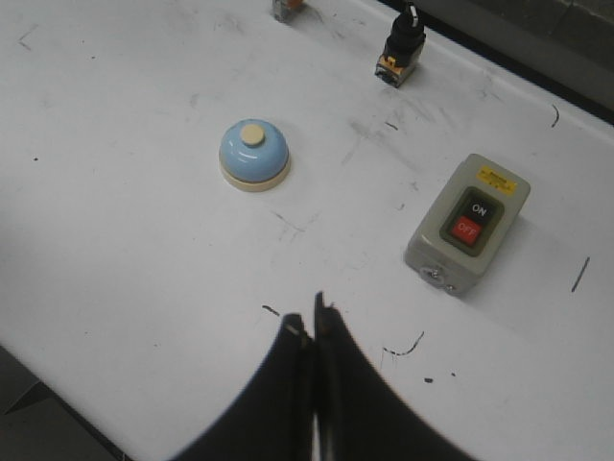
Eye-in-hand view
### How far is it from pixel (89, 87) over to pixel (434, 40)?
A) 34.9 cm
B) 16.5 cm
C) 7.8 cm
A

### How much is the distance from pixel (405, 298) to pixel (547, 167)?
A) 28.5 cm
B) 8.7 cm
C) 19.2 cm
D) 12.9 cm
C

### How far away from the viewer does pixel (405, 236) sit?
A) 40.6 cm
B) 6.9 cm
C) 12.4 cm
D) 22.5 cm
A

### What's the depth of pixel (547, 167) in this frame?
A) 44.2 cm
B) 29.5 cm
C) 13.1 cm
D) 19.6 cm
A

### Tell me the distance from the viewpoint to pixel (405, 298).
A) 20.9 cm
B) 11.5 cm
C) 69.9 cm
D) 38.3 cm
D

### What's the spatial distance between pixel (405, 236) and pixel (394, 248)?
1.5 cm

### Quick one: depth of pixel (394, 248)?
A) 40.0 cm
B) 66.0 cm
A

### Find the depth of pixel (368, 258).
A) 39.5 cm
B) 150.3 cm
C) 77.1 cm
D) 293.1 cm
A

